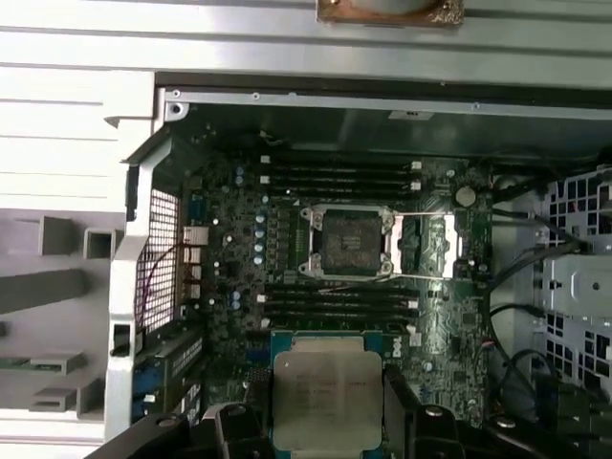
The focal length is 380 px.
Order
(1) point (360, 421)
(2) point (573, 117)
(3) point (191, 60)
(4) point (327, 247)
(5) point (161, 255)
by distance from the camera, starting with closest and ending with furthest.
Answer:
(1) point (360, 421) → (2) point (573, 117) → (5) point (161, 255) → (4) point (327, 247) → (3) point (191, 60)

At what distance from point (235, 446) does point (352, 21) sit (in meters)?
0.43

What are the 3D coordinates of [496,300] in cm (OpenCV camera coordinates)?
(20.0, 7.0, 39.1)

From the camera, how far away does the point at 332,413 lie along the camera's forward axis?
0.484 feet

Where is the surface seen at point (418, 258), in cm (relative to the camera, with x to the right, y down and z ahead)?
(11.5, 2.5, 38.2)

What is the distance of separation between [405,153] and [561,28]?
234mm

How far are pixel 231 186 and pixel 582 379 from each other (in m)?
0.37

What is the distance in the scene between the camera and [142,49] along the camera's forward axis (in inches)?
16.14

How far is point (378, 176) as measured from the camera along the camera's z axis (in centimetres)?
38.1

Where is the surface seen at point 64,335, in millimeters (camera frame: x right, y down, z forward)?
(-251, 106, 393)

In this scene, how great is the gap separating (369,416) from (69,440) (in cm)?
39.7

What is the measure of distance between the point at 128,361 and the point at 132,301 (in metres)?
0.04

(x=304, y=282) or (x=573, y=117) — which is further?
(x=304, y=282)

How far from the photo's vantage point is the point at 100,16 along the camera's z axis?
41.1 centimetres

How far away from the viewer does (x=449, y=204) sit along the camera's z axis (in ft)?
1.26

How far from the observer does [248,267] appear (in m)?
0.38

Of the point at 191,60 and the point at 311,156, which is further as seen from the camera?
the point at 191,60

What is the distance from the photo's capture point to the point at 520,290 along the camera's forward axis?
1.295 ft

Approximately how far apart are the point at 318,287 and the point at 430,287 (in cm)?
11.2

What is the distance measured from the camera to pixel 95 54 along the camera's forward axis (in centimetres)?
41.0

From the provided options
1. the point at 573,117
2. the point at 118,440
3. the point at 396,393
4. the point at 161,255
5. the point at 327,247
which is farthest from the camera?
the point at 327,247

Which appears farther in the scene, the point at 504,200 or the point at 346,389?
the point at 504,200

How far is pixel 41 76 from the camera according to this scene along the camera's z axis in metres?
0.41
